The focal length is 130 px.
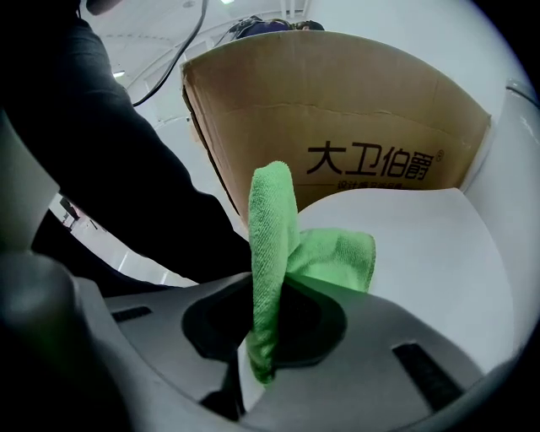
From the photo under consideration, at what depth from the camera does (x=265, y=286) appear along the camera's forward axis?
0.262 ft

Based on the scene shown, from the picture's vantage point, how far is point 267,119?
0.664 feet

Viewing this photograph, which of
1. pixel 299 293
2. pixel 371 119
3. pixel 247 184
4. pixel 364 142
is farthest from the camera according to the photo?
pixel 247 184

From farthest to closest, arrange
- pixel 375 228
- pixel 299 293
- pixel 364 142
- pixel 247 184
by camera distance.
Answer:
pixel 247 184 → pixel 364 142 → pixel 375 228 → pixel 299 293

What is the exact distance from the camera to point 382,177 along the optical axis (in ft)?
0.800

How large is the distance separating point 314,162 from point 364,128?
12.3 centimetres

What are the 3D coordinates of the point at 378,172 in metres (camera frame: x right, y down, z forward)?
(0.252, -0.092, 0.238)

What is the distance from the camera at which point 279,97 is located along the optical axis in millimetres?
171

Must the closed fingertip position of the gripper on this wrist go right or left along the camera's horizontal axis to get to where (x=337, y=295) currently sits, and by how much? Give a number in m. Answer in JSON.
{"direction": "right", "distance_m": 0.044}

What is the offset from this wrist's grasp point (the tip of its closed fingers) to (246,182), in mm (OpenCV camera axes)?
(-53, -129, 212)

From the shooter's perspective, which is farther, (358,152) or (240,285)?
(358,152)

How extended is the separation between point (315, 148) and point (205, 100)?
235 millimetres

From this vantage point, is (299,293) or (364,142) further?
(364,142)

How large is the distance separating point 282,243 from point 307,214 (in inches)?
3.37

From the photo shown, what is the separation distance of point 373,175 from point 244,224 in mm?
431

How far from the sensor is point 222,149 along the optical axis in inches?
10.15

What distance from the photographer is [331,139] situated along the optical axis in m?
0.213

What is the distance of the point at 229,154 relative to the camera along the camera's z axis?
265 millimetres

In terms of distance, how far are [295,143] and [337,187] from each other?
0.148 meters

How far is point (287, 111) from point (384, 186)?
0.291 m

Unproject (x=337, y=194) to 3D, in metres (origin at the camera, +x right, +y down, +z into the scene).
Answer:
(0.097, -0.026, 0.172)

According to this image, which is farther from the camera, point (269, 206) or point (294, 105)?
point (294, 105)

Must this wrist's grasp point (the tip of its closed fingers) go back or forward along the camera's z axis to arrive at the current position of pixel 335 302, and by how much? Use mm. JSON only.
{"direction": "back", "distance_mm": 53}

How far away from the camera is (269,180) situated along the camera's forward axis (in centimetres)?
8.8

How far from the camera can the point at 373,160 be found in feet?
0.731

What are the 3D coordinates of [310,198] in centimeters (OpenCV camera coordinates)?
(10.5, -3.5, 32.6)

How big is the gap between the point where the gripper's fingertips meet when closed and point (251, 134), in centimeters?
24.1
